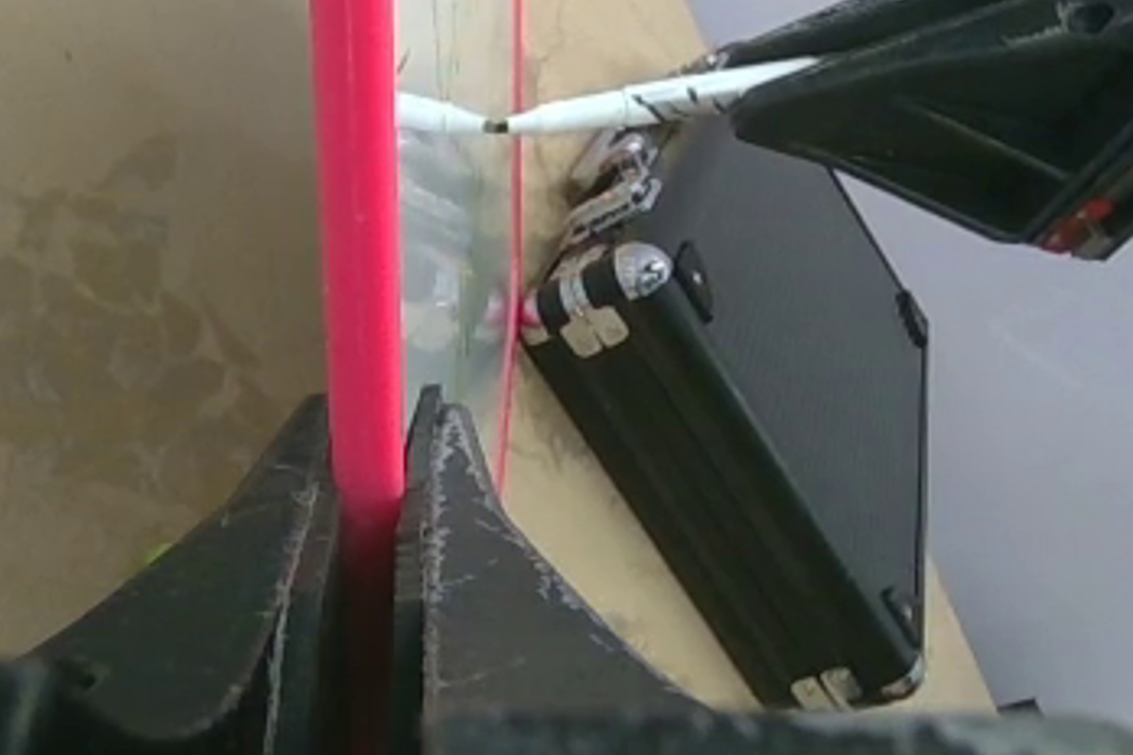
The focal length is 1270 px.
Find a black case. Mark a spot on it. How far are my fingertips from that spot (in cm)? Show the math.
Where the fingertips would meet: pixel (383, 438), depth ≈ 14.8 cm
Black case: pixel (727, 333), depth ≈ 47.0 cm
Ahead = object depth - fingertip depth = 47.0 - 14.8 = 32.2 cm
Right of the fingertips ≈ 10.9 cm
Down from the fingertips ≈ 1.4 cm
Distance = √(ahead² + right² + down²) = √(32.2² + 10.9² + 1.4²) = 34.0 cm
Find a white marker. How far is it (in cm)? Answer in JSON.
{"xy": [662, 102], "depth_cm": 30.7}
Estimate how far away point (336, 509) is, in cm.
11.5
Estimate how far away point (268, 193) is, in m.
0.387
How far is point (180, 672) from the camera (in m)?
0.079
